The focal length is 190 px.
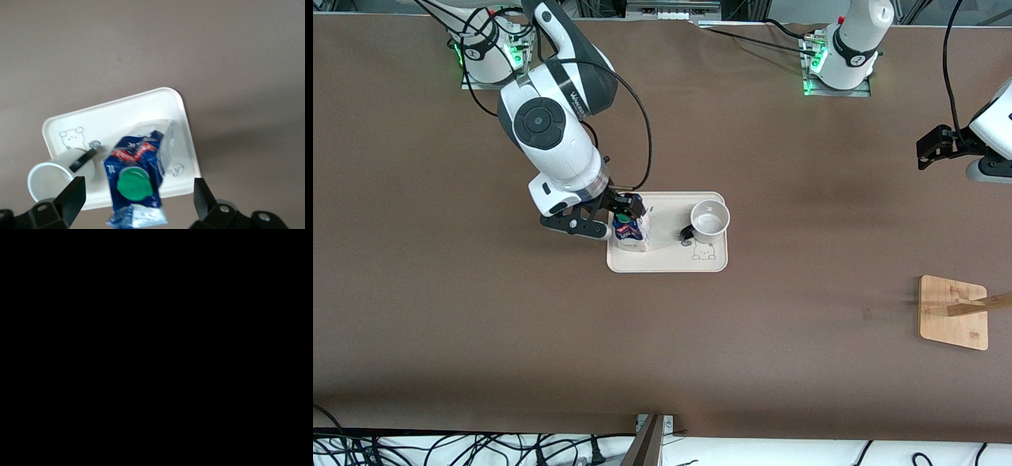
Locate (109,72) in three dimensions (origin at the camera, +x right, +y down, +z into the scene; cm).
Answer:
(-8.7, -8.5, 36.7)

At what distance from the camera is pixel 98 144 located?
15.61 inches

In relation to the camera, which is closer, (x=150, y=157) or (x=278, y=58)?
(x=150, y=157)

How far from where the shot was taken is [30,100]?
40.5cm

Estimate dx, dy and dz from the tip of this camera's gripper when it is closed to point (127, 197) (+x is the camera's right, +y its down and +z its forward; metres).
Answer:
(-0.015, 0.022, 0.017)

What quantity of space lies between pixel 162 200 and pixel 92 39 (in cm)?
36.4

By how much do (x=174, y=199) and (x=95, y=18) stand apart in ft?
1.32

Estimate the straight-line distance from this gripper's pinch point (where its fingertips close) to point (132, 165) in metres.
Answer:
0.03

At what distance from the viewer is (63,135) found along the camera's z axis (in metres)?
0.41

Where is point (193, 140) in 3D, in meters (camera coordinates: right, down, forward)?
(0.079, 0.050, 0.365)

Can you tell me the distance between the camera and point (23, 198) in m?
0.46

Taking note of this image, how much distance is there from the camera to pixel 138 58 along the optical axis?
35.3 centimetres

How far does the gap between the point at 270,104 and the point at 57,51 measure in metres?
0.43

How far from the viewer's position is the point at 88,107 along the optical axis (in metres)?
0.38

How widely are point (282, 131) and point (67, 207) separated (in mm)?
366

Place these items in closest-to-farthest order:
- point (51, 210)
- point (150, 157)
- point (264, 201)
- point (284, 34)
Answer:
point (51, 210) < point (150, 157) < point (284, 34) < point (264, 201)

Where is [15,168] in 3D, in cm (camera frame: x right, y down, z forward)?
(-33.6, 13.0, 44.4)

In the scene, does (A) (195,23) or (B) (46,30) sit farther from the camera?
(B) (46,30)

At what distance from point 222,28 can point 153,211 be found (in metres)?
0.31

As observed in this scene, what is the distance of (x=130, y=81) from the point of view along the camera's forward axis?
364mm

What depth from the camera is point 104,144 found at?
0.39 metres

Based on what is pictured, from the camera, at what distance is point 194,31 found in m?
0.33

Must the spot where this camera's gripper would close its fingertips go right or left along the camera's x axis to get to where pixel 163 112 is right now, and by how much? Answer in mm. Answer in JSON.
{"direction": "right", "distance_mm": 29}

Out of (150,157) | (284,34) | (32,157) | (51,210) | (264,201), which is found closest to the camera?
(51,210)

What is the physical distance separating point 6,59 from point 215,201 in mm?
489

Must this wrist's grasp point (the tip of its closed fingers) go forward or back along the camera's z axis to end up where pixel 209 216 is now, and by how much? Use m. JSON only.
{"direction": "back", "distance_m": 0.065}

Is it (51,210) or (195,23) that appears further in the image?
(195,23)
